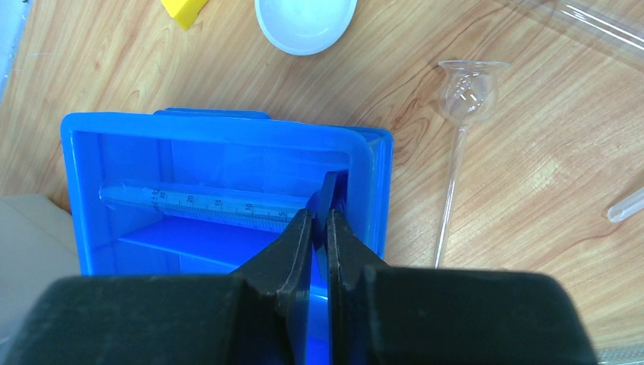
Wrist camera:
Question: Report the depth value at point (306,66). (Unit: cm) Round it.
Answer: I'd say 22 cm.

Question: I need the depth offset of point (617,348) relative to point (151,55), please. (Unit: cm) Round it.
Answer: Estimated -8 cm.

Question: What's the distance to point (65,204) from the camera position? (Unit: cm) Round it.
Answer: Roughly 36 cm.

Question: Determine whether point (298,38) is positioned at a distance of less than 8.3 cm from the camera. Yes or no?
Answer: no

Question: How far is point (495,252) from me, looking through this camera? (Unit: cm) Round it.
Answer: 20 cm from the camera.

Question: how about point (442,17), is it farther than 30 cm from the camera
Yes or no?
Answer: no

